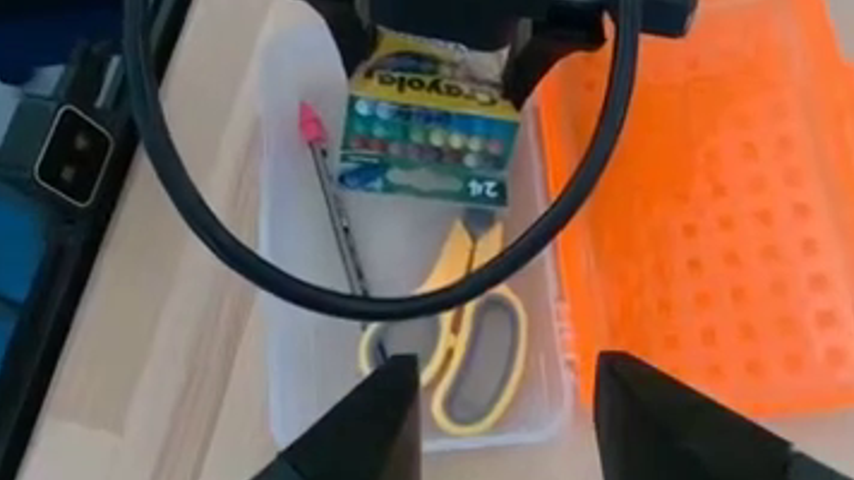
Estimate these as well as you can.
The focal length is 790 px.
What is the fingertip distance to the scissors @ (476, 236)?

The gap is 0.268 metres.

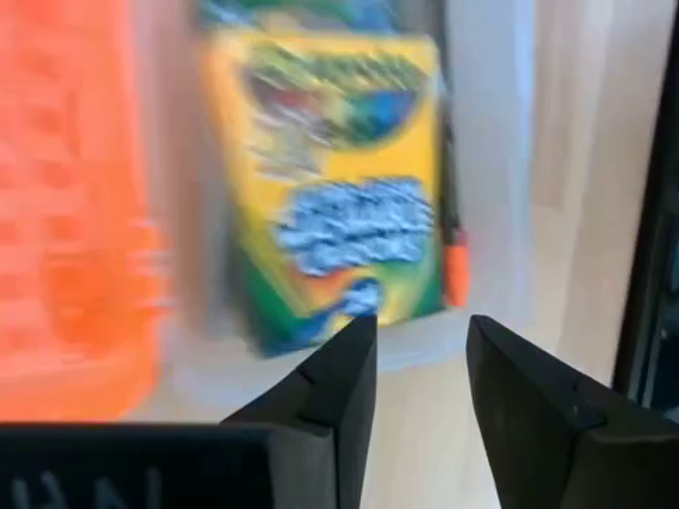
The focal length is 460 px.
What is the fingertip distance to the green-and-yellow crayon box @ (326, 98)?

The gap is 0.077 metres.

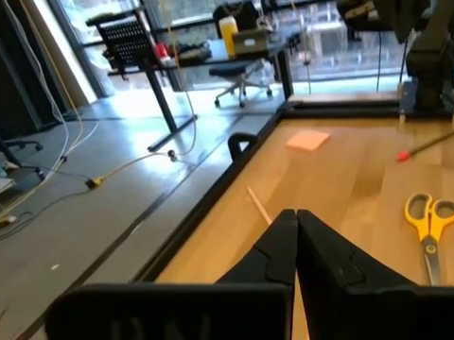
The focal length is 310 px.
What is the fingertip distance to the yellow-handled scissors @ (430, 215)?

The gap is 0.408 metres.

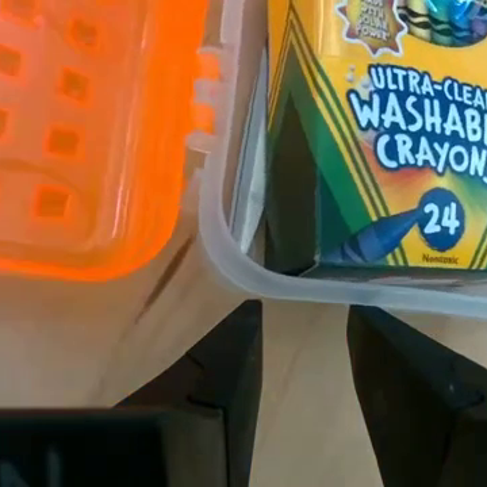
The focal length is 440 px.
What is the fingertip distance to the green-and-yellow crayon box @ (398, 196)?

The gap is 0.040 metres.

